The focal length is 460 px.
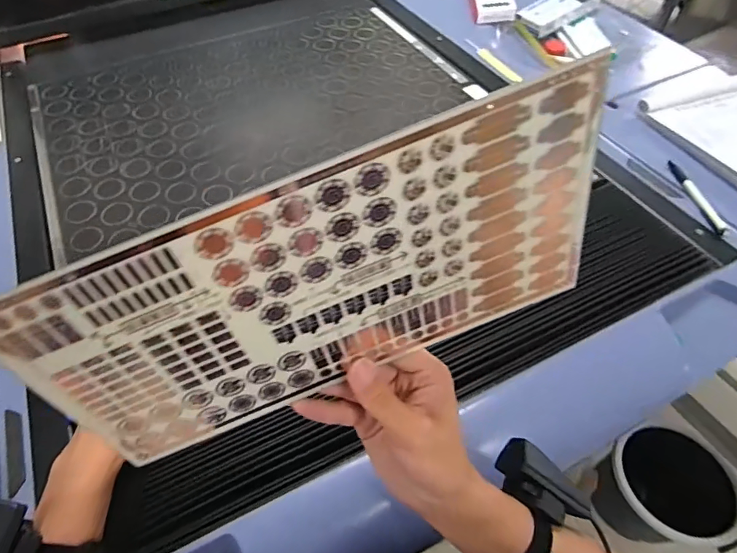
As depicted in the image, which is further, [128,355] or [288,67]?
[288,67]

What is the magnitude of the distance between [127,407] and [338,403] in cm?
13.7

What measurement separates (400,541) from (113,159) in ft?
2.064

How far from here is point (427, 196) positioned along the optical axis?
9.14 inches

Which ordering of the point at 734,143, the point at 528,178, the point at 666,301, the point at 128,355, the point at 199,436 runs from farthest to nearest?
1. the point at 734,143
2. the point at 666,301
3. the point at 199,436
4. the point at 528,178
5. the point at 128,355

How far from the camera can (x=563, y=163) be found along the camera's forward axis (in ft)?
0.825

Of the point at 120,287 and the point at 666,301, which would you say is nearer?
the point at 120,287

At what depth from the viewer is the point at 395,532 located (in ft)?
1.378

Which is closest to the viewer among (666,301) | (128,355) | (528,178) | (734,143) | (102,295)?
(102,295)

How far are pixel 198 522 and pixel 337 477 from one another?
130 millimetres

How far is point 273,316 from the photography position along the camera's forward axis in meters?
0.247

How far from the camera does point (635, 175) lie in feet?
2.228

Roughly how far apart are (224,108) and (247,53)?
0.603 ft

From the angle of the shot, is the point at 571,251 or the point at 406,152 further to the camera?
the point at 571,251

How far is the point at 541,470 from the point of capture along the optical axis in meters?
0.368

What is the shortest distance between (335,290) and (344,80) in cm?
65.0

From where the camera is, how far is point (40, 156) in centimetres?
64.7

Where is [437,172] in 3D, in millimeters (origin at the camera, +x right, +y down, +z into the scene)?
(32, -50, 225)

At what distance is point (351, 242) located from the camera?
0.233 m

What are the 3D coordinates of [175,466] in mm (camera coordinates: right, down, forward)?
(-173, 170, 394)

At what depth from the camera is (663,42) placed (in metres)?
0.939

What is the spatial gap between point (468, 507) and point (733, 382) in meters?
1.408

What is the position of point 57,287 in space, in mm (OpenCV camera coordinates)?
(-137, 5, 187)
